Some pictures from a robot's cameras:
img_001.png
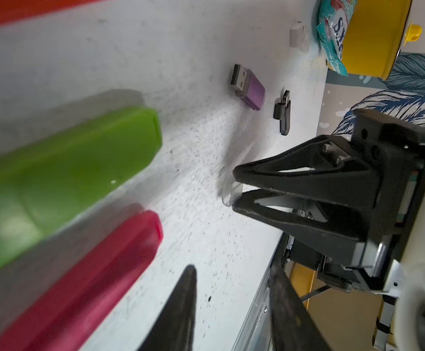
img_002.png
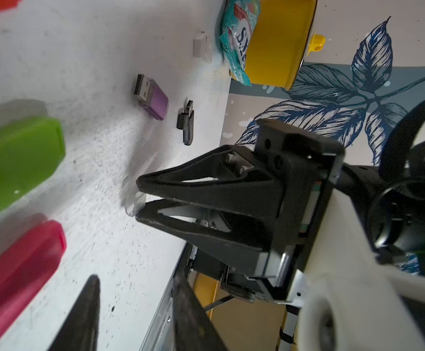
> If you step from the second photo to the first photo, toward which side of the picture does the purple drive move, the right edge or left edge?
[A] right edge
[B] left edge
[A]
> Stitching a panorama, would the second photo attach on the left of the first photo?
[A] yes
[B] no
[B]
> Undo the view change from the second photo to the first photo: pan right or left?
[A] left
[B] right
[B]
